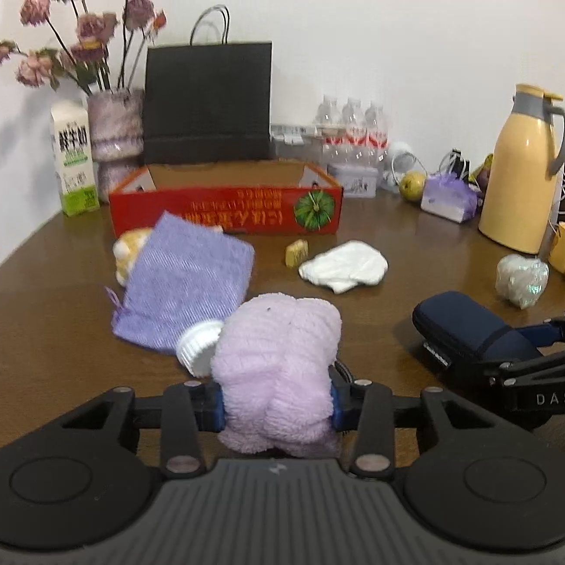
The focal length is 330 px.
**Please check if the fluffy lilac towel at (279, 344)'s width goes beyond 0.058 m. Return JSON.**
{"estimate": false}

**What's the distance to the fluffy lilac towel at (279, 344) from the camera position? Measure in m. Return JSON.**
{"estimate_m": 0.124}

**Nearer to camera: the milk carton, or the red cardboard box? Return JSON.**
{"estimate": "red cardboard box"}

